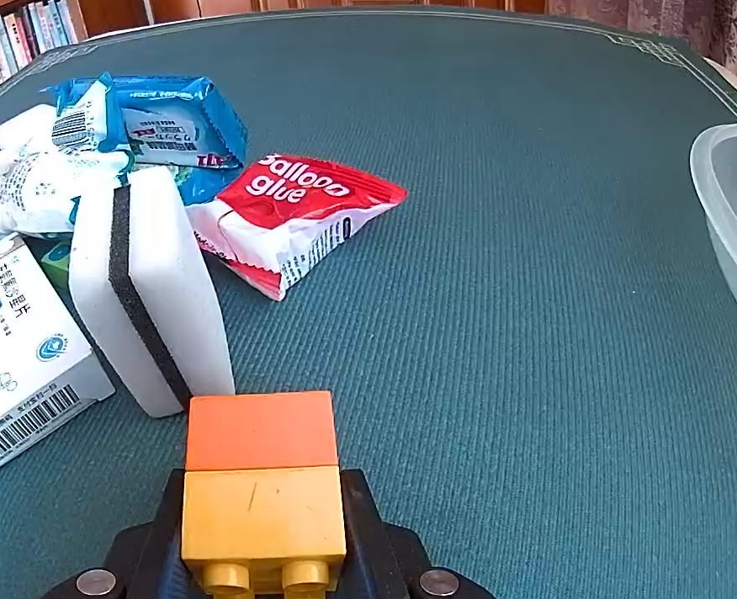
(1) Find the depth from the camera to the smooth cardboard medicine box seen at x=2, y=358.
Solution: approx. 13.3 centimeters
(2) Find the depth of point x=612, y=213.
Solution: approx. 21.4 centimeters
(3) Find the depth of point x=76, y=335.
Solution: approx. 14.0 centimeters
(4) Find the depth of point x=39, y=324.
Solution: approx. 14.4 centimeters
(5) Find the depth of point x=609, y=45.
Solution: approx. 41.1 centimeters
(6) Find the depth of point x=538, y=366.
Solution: approx. 15.4 centimeters
